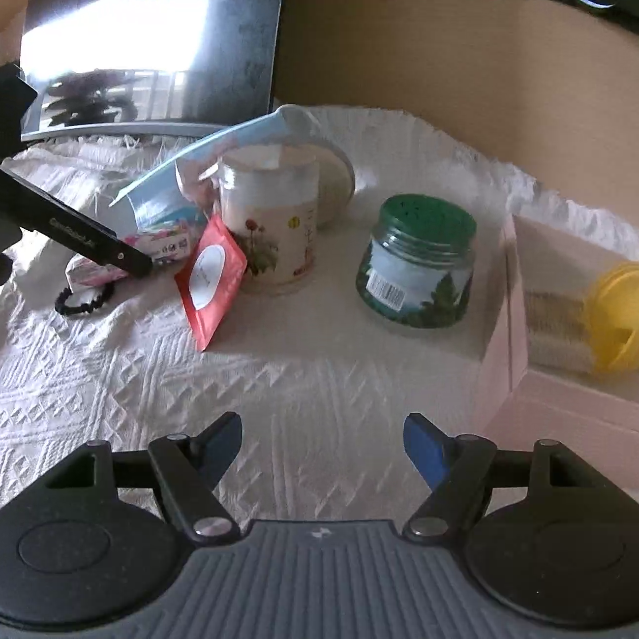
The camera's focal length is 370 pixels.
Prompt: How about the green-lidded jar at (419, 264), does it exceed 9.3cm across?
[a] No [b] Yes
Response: a

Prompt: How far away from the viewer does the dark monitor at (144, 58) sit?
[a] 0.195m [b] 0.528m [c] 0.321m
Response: c

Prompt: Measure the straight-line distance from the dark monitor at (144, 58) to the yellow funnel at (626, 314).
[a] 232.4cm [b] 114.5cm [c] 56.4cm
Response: c

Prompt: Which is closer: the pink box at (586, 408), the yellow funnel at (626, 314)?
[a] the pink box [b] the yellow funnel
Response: a

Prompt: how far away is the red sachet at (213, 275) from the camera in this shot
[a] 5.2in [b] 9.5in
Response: b

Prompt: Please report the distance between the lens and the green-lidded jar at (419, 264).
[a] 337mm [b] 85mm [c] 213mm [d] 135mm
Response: c

